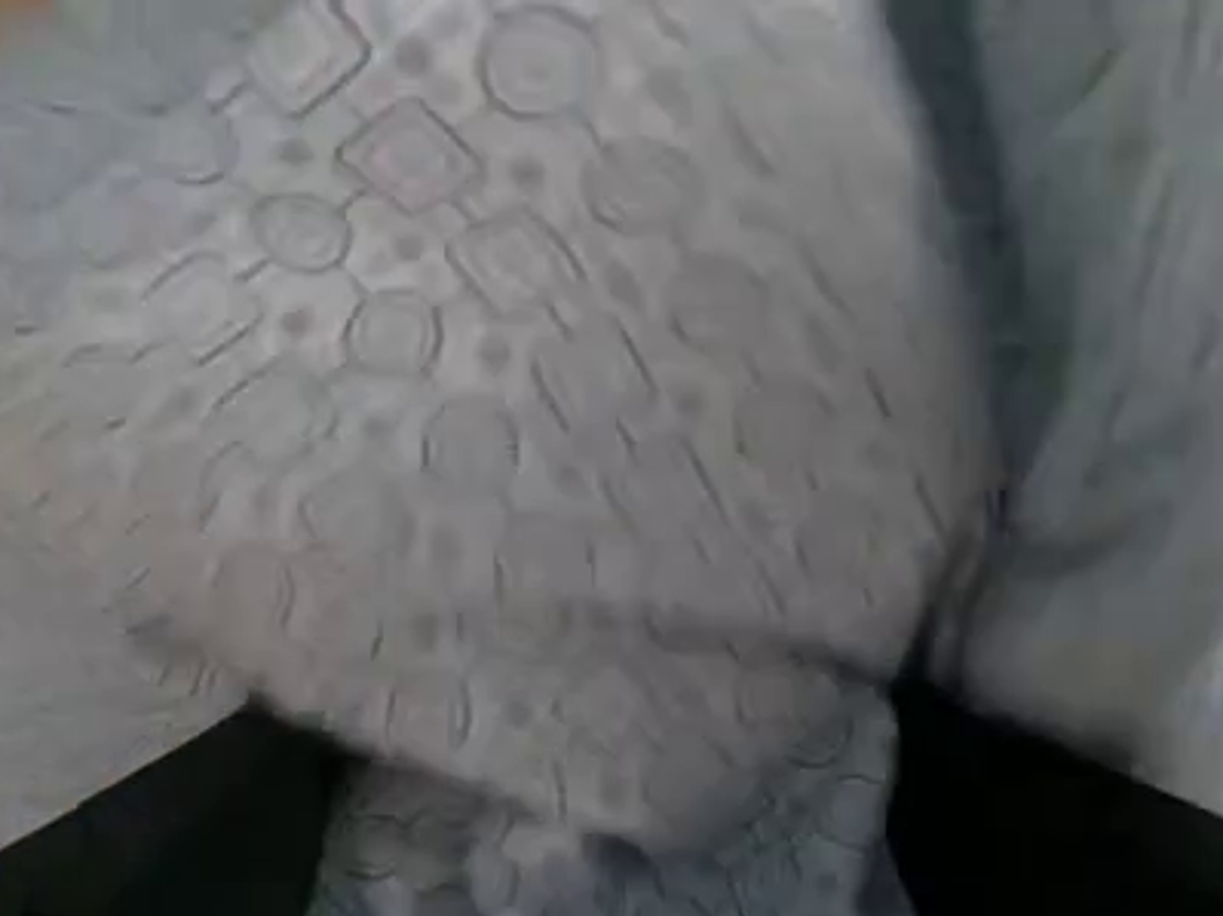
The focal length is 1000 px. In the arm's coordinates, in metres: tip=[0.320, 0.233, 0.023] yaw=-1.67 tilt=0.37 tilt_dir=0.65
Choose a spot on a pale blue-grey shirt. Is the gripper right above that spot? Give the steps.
Pale blue-grey shirt: pixel (556, 736)
Spot straight below the gripper: (598, 724)
Offset right in the picture ≈ 0.000 m
Offset up in the picture ≈ 0.004 m
Picture right, in the arm's axes = (cos(yaw), sin(yaw)) = (cos(-1.67), sin(-1.67)) = (-0.099, -0.995)
Picture up, in the arm's axes = (-sin(yaw), cos(yaw)) = (0.995, -0.099)
Move = offset right × picture right + offset up × picture up = 0.000 × (-0.099, -0.995) + 0.004 × (0.995, -0.099) = (0.004, 0.000) m
Goal = tip + move = (0.320, 0.233) + (0.004, 0.000) = (0.324, 0.233) m
Distance to move = √(0.004² + 0.000²) = 0.004 m
Lined up (within 0.02 m)? 0.004 < 0.02, so yes
